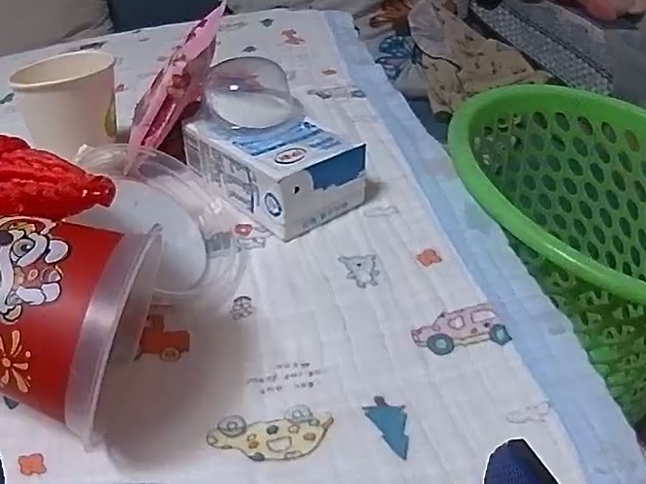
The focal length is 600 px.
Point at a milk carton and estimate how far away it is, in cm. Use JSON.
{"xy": [288, 175], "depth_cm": 31.0}
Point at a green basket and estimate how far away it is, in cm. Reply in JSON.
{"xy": [618, 233], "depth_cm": 47.4}
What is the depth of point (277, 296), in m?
0.300
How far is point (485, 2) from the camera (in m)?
1.247
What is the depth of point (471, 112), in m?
0.399
